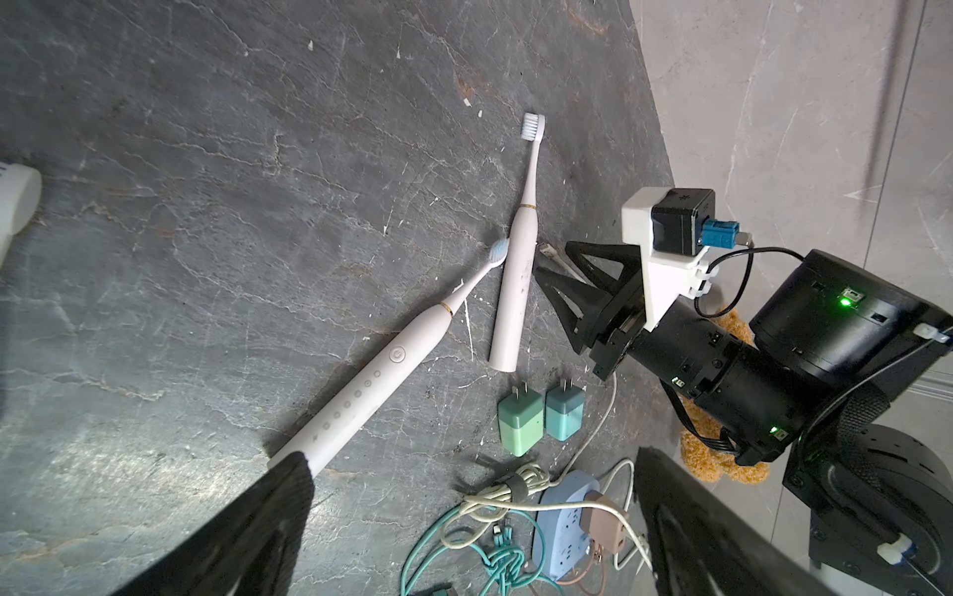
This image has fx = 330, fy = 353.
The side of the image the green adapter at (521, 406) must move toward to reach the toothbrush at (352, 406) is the left.
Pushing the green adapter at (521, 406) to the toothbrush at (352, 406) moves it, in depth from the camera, closer
